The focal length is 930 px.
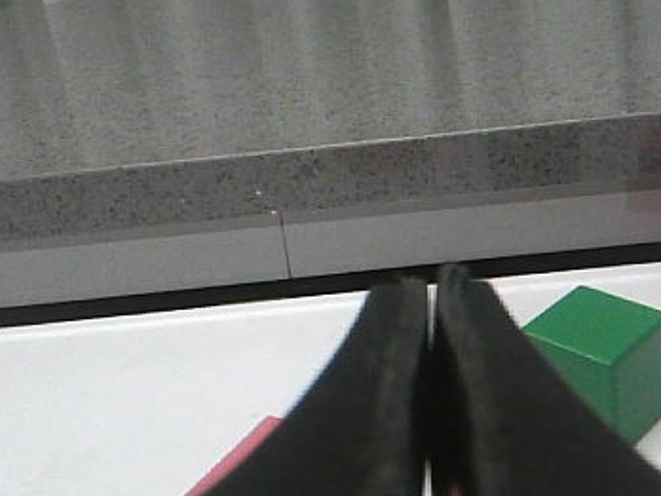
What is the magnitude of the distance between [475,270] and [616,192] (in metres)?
0.10

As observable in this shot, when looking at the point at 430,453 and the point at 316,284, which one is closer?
the point at 430,453

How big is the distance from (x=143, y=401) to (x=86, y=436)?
33 millimetres

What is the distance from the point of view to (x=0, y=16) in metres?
1.18

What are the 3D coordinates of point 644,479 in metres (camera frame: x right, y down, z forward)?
(0.024, 0.018, 0.074)

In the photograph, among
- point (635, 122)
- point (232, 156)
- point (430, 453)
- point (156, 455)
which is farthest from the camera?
point (232, 156)

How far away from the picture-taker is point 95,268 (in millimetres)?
601

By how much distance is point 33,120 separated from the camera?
2.240 feet

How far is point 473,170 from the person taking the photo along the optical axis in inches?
21.30

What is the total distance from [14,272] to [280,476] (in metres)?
0.56

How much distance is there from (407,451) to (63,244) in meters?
0.53

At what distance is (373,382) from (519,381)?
0.01 m

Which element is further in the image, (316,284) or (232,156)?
(316,284)

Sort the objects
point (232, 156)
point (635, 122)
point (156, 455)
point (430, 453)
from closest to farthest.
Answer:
1. point (430, 453)
2. point (156, 455)
3. point (635, 122)
4. point (232, 156)

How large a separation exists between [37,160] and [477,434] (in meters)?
0.55

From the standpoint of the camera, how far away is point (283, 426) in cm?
8.6

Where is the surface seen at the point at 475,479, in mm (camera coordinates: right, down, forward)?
(12, 19, 80)

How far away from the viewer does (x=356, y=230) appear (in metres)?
0.58

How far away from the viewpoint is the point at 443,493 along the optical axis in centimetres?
10.4

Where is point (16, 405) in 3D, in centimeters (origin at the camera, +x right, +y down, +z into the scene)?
(-16.6, 8.2, 53.9)

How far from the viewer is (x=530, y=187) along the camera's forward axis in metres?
0.54

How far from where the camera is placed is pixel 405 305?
4.51 inches

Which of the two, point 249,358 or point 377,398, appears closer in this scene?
point 377,398
